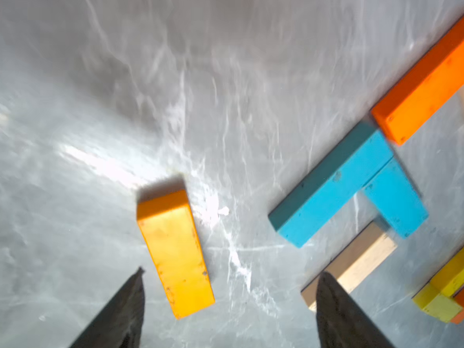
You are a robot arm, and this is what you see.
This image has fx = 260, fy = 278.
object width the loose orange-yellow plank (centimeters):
3
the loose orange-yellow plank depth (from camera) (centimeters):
16
